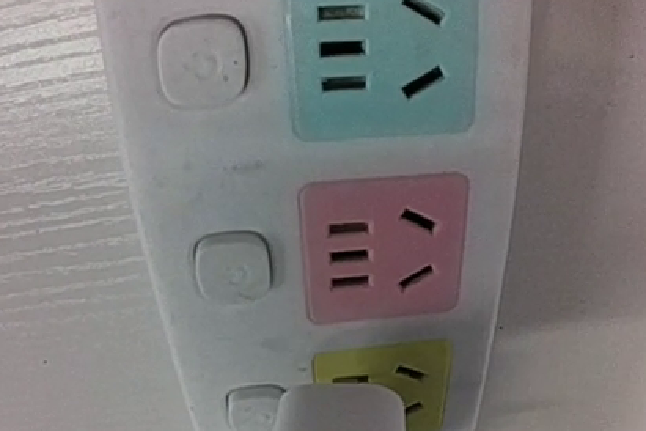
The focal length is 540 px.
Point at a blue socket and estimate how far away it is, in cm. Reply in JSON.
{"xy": [378, 43], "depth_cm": 8.6}
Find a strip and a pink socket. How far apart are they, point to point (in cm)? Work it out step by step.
Strip: at (219, 161), depth ≈ 9.5 cm
Pink socket: at (382, 249), depth ≈ 10.9 cm
Gap across the image ≈ 3.4 cm
Depth gap = 10.9 - 9.5 = 1.4 cm
Straight-line distance = √(gap across the image² + depth gap²) = √(3.4² + 1.4²) = 3.7 cm
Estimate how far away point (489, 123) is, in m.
0.10
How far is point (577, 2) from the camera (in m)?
0.11
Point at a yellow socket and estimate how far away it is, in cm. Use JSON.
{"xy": [382, 367], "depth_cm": 12.7}
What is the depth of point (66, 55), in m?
0.11
